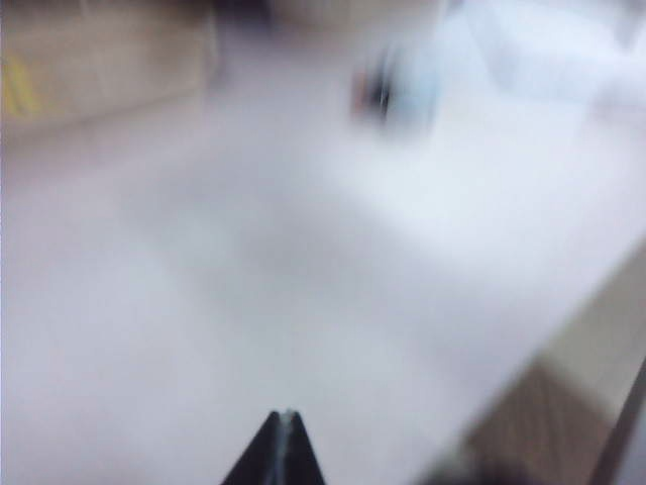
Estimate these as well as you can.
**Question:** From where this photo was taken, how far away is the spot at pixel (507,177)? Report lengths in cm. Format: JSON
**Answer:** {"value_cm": 25.6}

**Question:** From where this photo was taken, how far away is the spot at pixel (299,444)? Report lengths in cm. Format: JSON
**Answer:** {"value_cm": 8.4}

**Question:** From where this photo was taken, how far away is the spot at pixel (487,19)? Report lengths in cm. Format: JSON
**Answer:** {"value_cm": 39.2}

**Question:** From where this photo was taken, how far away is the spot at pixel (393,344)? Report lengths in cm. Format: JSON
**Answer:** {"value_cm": 18.1}

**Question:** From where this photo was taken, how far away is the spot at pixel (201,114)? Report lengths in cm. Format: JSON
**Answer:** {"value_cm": 27.0}

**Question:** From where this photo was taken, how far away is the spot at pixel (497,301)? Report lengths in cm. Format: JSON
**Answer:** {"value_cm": 19.9}

